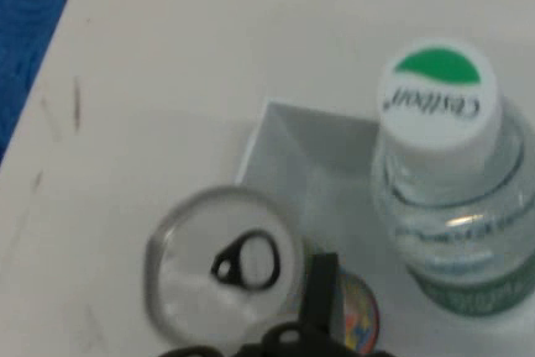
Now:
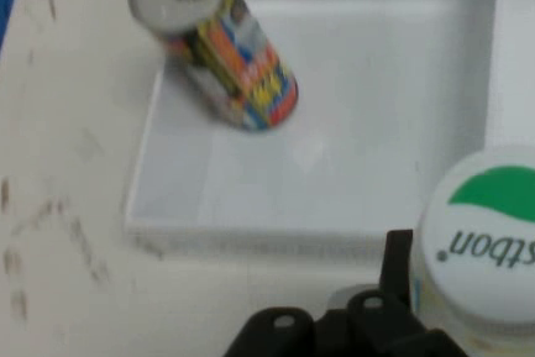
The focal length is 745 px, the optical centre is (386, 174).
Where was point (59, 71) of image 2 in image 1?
[70, 209]
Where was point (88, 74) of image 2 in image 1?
[106, 223]
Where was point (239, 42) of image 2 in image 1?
hidden
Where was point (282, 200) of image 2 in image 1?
out of view
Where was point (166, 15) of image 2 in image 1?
[197, 315]
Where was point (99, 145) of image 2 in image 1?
[102, 334]
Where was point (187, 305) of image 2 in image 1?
out of view
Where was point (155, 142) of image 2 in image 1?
out of view
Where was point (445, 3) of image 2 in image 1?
out of view
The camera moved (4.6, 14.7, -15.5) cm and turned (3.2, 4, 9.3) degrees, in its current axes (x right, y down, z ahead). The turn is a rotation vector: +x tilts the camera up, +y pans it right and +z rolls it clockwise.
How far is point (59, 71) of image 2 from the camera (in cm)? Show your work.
In image 1: (70, 209)
Lens distortion: small
Without the rotation = (70, 209) rotated by (-3.2, -4, -9.3) degrees = (18, 310)
Shift in y = 310 - 71 = 239 px
Pixels from centre = 310 - 174 = 136 px
Depth = (focal length * move down - pixels from centre * move ahead) / shift = (745 * 14.7 - 136 * (-15.5)) / 239 = (10951.5 - (-2108)) / 239 = 13059.5 / 239 = 54.6 cm
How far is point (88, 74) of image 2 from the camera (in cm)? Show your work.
In image 1: (106, 223)
Lens distortion: small
Without the rotation = (106, 223) rotated by (-3.2, -4, -9.3) degrees = (59, 318)
Shift in y = 318 - 74 = 244 px
Pixels from centre = 318 - 174 = 144 px
Depth = (focal length * move down - pixels from centre * move ahead) / shift = (745 * 14.7 - 144 * (-15.5)) / 244 = (10951.5 - (-2232)) / 244 = 13183.5 / 244 = 54.0 cm
